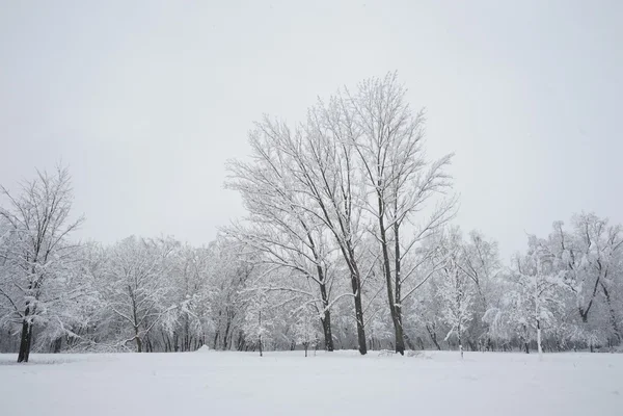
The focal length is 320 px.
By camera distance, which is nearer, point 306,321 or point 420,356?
point 420,356

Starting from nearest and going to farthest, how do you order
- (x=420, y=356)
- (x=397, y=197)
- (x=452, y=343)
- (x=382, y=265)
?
1. (x=420, y=356)
2. (x=397, y=197)
3. (x=382, y=265)
4. (x=452, y=343)

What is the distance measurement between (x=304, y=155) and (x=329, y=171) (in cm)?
159

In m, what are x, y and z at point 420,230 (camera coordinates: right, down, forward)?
(5.25, 1.08, 15.70)

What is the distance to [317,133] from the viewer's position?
17656 millimetres

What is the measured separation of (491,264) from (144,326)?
42354mm

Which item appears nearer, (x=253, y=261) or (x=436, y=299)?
(x=253, y=261)

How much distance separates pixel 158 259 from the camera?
37.0 metres

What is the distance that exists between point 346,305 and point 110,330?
28.1 metres

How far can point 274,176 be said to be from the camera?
1783cm

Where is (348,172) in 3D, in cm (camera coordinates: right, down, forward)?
(200, -194, 1759)

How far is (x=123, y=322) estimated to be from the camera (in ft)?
119

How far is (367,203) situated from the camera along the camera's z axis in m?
15.5

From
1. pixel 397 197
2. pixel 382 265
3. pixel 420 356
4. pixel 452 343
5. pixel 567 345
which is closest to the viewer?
pixel 420 356

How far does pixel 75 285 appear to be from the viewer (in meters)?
20.3

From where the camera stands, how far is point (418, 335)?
46.7 meters

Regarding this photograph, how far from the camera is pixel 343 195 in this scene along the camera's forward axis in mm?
17312

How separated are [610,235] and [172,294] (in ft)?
152

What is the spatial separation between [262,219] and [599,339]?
32856 mm

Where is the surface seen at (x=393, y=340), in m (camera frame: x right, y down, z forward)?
(12.66, 20.56, 50.34)

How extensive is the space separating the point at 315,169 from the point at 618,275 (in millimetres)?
33484

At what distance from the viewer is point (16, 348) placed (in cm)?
4091

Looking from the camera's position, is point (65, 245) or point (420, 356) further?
point (65, 245)
